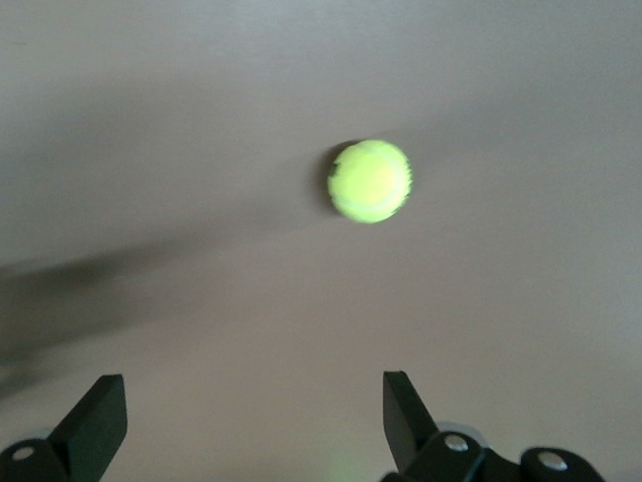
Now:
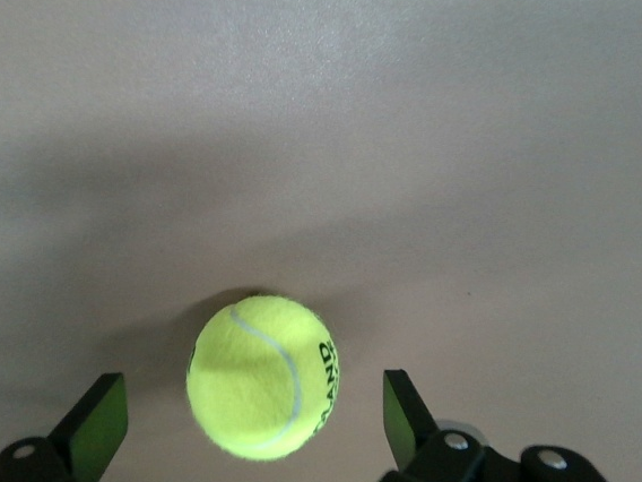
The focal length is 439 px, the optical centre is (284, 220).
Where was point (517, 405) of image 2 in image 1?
[499, 224]
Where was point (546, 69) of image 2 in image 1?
[534, 17]
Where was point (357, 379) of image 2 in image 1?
[412, 199]
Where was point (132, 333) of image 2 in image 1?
[294, 161]
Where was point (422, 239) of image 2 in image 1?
[456, 115]
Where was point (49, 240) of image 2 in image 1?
[258, 103]
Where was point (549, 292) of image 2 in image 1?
[524, 153]
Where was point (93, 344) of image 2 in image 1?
[272, 166]
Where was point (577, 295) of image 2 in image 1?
[540, 156]
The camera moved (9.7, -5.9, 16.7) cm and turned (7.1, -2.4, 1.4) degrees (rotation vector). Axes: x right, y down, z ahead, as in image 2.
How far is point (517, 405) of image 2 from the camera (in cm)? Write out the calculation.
In image 1: (499, 224)
Lens distortion: small
Corrected for the turn = (499, 224) rotated by (-7.1, 2.4, -1.4) degrees = (525, 274)
Disparity in y = 274 − 405 = -131 px
Pixels from centre = 274 − 220 = 54 px
Depth = (focal length × move down − pixels from centre × move ahead) / disparity = (439 × (-5.9) − 54 × 16.7) / (-131) = (-2590.1 − 901.8) / (-131) = -3491.9 / (-131) = 26.7 cm
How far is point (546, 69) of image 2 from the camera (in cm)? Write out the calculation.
In image 1: (534, 17)
Lens distortion: small
Corrected for the turn = (534, 17) rotated by (-7.1, 2.4, -1.4) degrees = (542, 70)
Disparity in x = 542 − 546 = -4 px, too small to triangulate
Depth ≈ 21.0 cm
